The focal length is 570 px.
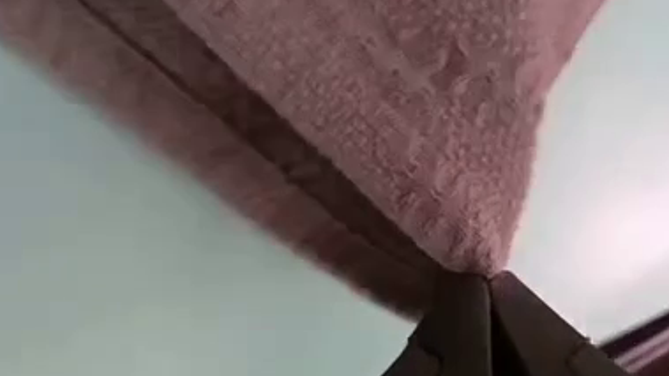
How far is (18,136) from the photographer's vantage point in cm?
13.3

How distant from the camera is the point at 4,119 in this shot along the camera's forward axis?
0.13 metres

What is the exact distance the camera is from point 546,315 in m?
0.08

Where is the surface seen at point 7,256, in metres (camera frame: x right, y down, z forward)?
(-0.074, 0.016, 0.142)

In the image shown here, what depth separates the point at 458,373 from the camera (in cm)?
6.4

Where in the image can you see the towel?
[383, 39]

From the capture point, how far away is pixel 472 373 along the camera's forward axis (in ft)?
0.21

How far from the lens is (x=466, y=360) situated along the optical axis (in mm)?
67

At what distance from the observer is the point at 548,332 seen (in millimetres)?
73

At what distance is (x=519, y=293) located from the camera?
8.8cm

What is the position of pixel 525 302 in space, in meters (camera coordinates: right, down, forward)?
(0.029, 0.018, 0.084)
